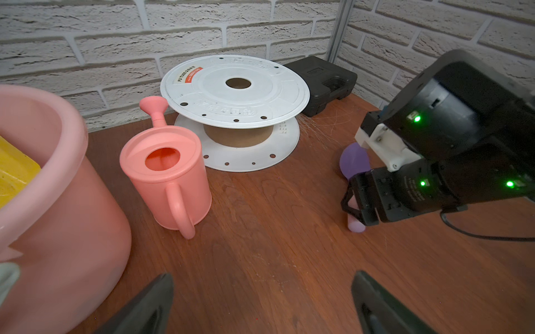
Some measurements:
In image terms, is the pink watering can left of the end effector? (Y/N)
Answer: Y
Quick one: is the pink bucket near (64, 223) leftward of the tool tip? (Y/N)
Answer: Y
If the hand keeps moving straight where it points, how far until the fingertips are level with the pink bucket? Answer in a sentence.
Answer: The pink bucket lies ahead of the gripper tips, along the gripper axis, by 2.1 inches.
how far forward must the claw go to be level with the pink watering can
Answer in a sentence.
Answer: Projected onto the approach axis, the distance from the fingertips to the pink watering can comes to 6.4 inches.
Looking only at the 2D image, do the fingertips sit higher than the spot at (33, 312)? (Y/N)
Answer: Y.
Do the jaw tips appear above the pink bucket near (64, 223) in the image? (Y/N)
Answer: N.
